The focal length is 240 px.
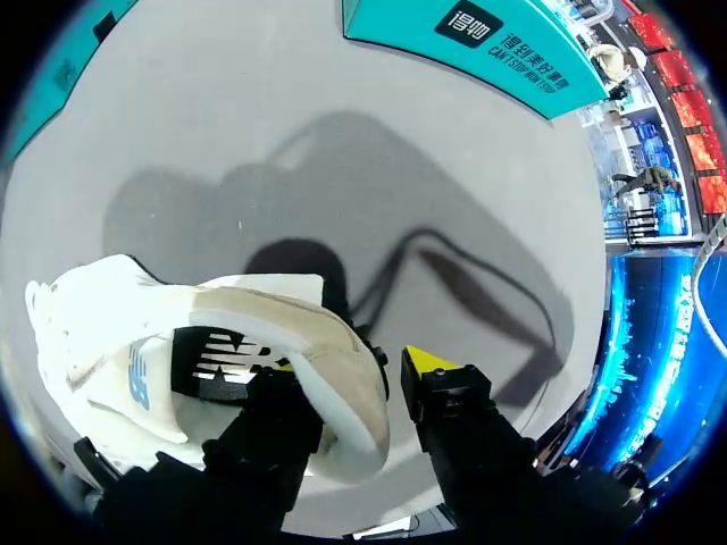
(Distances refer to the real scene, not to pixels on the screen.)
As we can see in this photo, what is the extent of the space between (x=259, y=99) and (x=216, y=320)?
17.2 cm

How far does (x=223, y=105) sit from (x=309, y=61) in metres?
0.085

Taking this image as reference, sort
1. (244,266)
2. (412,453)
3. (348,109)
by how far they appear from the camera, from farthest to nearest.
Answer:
(412,453) → (348,109) → (244,266)

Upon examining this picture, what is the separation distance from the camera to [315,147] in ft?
0.528

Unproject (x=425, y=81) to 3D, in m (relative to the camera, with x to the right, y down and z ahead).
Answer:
(0.058, -0.187, 0.193)

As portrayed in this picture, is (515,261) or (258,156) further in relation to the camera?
(515,261)

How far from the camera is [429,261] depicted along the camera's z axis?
0.629 ft

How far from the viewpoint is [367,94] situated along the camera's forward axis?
0.174 meters

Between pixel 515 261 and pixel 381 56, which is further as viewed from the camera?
pixel 515 261

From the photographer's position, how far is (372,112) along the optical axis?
0.574ft

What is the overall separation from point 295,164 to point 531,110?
0.365m

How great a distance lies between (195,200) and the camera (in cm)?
13.3

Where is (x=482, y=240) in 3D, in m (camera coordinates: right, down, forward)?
(0.108, -0.020, 0.211)

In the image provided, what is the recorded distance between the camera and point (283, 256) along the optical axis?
0.155 m

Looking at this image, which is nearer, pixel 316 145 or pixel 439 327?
pixel 316 145

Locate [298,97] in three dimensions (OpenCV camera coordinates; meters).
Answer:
(-0.057, -0.132, 0.155)

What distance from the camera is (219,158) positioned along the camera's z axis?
13.8cm

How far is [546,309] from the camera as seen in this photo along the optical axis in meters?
0.256

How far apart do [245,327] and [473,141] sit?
251 millimetres

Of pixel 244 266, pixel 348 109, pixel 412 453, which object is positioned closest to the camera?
pixel 244 266

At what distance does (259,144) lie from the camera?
0.147 meters

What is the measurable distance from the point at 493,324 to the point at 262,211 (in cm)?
23.3

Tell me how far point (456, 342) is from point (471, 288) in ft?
0.168
